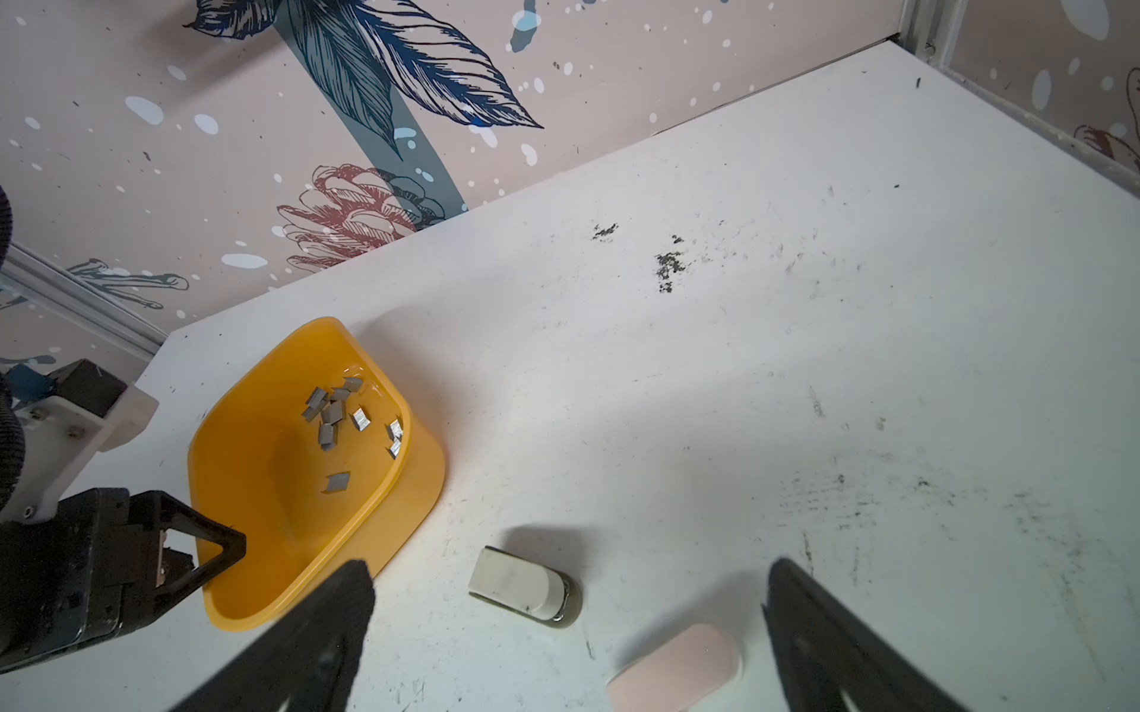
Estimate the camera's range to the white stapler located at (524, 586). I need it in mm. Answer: 214 mm, roughly.
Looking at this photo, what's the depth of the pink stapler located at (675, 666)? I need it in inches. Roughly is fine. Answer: Looks like 7 in.
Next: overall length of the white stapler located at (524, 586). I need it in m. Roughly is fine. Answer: I'd guess 0.07 m.
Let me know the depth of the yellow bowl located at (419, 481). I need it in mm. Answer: Roughly 278 mm from the viewpoint.
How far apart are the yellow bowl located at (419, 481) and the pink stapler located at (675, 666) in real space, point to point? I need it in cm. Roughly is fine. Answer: 19 cm
